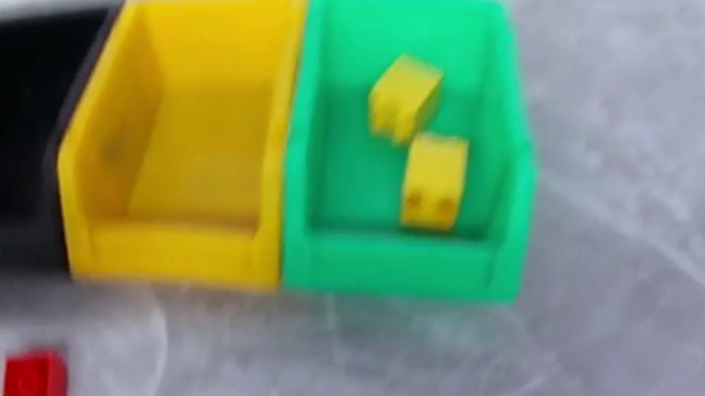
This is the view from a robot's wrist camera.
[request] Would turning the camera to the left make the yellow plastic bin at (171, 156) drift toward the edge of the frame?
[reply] no
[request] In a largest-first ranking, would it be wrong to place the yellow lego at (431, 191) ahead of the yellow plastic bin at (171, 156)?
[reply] yes
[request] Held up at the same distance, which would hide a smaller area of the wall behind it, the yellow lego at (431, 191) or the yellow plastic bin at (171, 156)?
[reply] the yellow lego
